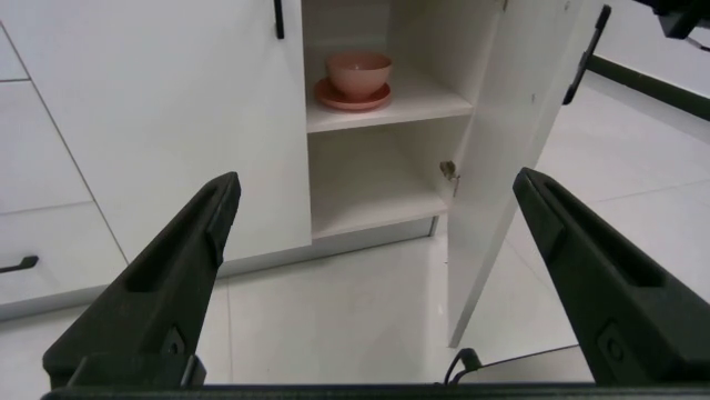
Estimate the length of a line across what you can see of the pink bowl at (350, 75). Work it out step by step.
True size ≈ 11.7 cm
Opposite edges: (328, 75), (387, 75)
Apparent size = 387 − 328 = 59 px
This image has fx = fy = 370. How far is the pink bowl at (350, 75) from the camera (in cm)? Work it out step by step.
Distance = focal length × true size ÷ apparent size = 370 × 11.7 ÷ 59 = 73.4 cm
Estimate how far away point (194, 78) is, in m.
0.542
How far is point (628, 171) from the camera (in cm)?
136.0
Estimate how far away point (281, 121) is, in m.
0.625
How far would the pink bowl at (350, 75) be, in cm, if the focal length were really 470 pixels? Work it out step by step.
Distance = focal length × true size ÷ apparent size = 470 × 11.7 ÷ 59 = 93.2 cm
